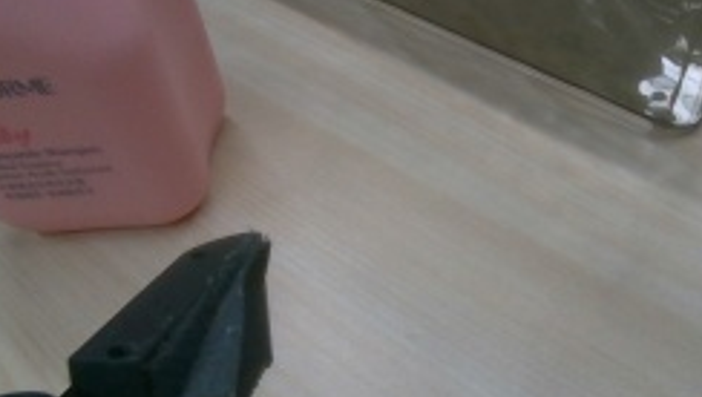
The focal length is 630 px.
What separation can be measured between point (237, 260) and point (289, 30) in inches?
7.87

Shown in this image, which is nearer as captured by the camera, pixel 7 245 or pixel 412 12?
pixel 7 245

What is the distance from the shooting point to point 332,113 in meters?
0.23

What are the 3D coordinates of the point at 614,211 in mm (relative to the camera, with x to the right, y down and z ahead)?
(83, 4, 188)

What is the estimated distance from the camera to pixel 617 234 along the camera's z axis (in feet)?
0.60

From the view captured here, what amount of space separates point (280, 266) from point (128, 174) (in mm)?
50

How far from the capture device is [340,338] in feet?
0.57

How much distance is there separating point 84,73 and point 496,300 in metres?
0.12

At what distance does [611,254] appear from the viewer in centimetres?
17.9

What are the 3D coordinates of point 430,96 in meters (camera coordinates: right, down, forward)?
(0.030, -0.038, 0.235)

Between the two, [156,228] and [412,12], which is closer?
[156,228]

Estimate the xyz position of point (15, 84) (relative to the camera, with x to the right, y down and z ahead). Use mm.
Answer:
(-78, -27, 161)

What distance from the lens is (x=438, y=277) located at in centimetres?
18.2

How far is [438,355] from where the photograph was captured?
16.6 centimetres

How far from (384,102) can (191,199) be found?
3.12 inches

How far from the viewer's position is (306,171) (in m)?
0.22

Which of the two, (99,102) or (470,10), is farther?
(470,10)

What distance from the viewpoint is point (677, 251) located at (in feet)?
0.58

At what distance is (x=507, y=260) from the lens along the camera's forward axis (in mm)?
183

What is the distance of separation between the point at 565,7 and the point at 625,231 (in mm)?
79

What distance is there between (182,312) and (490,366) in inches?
4.24

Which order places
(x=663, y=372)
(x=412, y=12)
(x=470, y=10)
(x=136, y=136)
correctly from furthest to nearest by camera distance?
1. (x=412, y=12)
2. (x=470, y=10)
3. (x=136, y=136)
4. (x=663, y=372)

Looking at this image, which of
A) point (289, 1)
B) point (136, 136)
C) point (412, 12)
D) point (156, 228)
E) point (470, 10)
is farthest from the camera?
point (289, 1)
